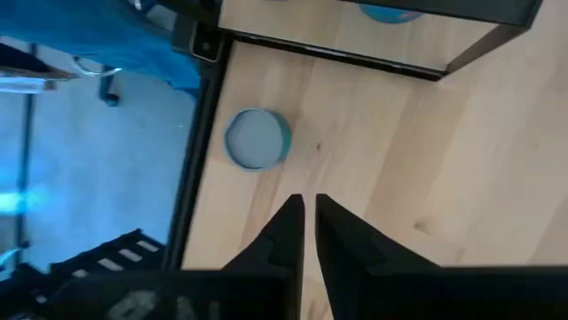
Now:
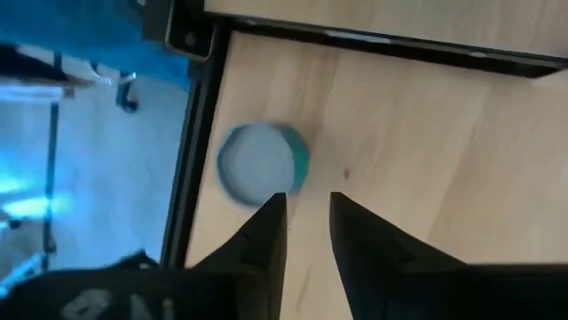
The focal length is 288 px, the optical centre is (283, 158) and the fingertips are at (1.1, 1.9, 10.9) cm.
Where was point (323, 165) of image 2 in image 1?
[302, 141]
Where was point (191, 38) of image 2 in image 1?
[206, 46]
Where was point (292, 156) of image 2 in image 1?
[281, 133]
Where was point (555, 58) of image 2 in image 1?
[436, 70]
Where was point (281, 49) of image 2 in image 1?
[271, 55]
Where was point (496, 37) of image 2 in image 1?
[405, 56]
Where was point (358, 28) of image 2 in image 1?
[326, 45]
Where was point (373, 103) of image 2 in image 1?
[336, 96]
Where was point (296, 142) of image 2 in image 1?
[283, 123]
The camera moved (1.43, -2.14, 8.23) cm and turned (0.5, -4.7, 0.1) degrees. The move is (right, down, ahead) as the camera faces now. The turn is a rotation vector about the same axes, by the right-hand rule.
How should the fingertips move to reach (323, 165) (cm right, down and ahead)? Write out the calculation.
In image 1: (302, 141)
Lens distortion: small
Without the rotation = (302, 141) rotated by (-0.5, 4.7, -0.1) degrees = (326, 143)
Parallax in y = 143 − 165 = -22 px
Pixels from centre = 143 − 158 = -15 px
Depth = (focal length × move down − pixels from centre × move ahead) / parallax = (288 × (-2.14) − (-15) × 8.23) / (-22) = (-616.32 − (-123.45)) / (-22) = -492.87 / (-22) = 22.4 cm
Right of the camera = (x − centre x) × depth / focal length = (323 − 283) × 22.4 / 288 = 3.1 cm
Down from the camera = (y − centre y) × depth / focal length = (165 − 158) × 22.4 / 288 = 0.5 cm
From the fingertips = (right, down, depth) − fingertips = (3.1, 0.5, 22.4) − (1.1, 1.9, 10.9) = (2.0, -1.4, 11.5) cm
Between the fingers? no
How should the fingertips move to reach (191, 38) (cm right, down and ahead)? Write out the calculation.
In image 1: (206, 46)
Lens distortion: small
Without the rotation = (206, 46) rotated by (-0.5, 4.7, -0.1) degrees = (231, 51)
Parallax in x = 231 − 191 = 40 px
Pixels from centre = 231 − 283 = -52 px
Depth = (focal length × move right − pixels from centre × move ahead) / parallax = (288 × 1.43 − (-52) × 8.23) / 40 = (411.84 − (-427.96)) / 40 = 839.8 / 40 = 21.0 cm
Right of the camera = (x − centre x) × depth / focal length = (191 − 283) × 21.0 / 288 = -6.7 cm
Down from the camera = (y − centre y) × depth / focal length = (38 − 158) × 21.0 / 288 = -8.8 cm
From the fingertips = (right, down, depth) − fingertips = (-6.7, -8.8, 21.0) − (1.1, 1.9, 10.9) = (-7.8, -10.7, 10.1) cm
Between the fingers? no
